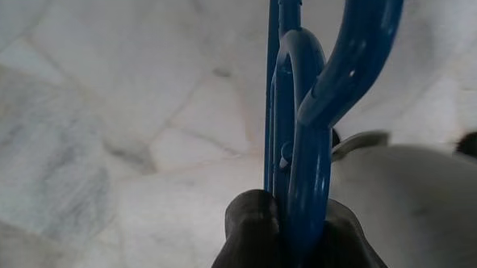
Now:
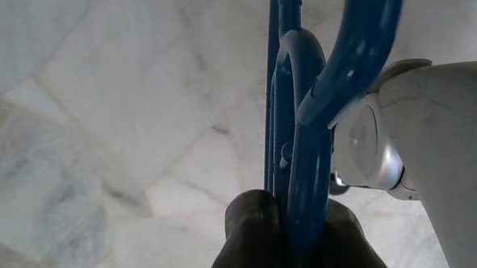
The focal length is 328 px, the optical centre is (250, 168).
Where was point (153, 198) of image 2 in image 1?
[156, 152]
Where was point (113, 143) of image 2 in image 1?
[111, 98]
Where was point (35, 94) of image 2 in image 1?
[27, 53]
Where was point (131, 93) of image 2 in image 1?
[127, 42]
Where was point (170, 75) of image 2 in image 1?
[166, 20]
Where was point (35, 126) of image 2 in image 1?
[30, 87]
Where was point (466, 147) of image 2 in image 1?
out of view
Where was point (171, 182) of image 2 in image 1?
[174, 133]
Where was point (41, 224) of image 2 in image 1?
[41, 193]
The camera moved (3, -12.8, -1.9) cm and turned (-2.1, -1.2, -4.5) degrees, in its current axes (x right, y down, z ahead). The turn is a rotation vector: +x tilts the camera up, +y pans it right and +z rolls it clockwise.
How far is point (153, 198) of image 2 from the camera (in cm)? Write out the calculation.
Match in image 1: (156, 152)
Lens distortion: small
Corrected for the turn = (156, 152) rotated by (2.1, 1.2, 4.5) degrees = (165, 133)
Parallax in y = 133 − 198 = -65 px
Pixels from centre = 133 − 168 = -35 px
Depth = (focal length × move down − pixels from centre × move ahead) ÷ parallax = (328 × (-12.8) − (-35) × (-1.9)) ÷ (-65) = (-4198.4 − 66.5) ÷ (-65) = -4264.9 ÷ (-65) = 65.6 cm
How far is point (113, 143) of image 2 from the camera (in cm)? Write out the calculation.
Match in image 1: (111, 98)
Lens distortion: small
Corrected for the turn = (111, 98) rotated by (2.1, 1.2, 4.5) degrees = (124, 76)
Parallax in y = 76 − 143 = -67 px
Pixels from centre = 76 − 168 = -92 px
Depth = (focal length × move down − pixels from centre × move ahead) ÷ parallax = (328 × (-12.8) − (-92) × (-1.9)) ÷ (-67) = (-4198.4 − 174.8) ÷ (-67) = -4373.2 ÷ (-67) = 65.3 cm
